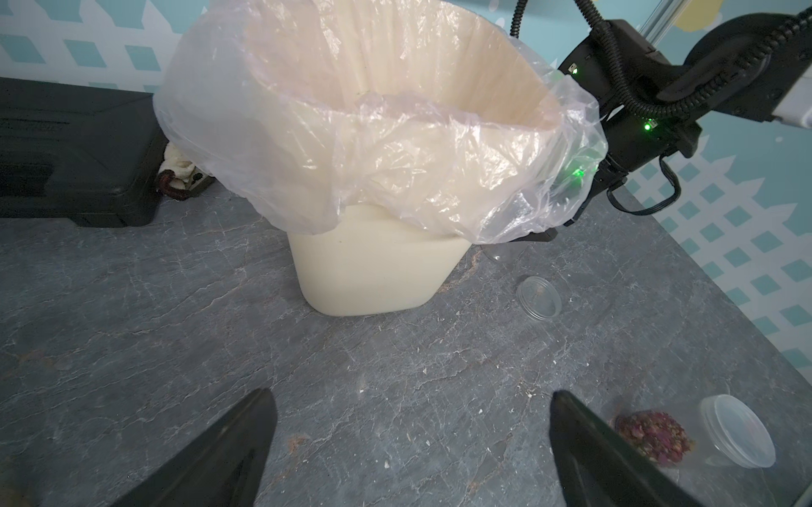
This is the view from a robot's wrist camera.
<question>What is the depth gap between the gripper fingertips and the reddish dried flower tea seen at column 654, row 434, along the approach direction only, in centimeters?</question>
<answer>12.9 centimeters more.</answer>
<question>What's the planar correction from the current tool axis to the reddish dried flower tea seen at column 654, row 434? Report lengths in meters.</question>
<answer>The sideways and vertical offset from the gripper's axis to the reddish dried flower tea seen at column 654, row 434 is 0.271 meters right and 0.228 meters down.</answer>
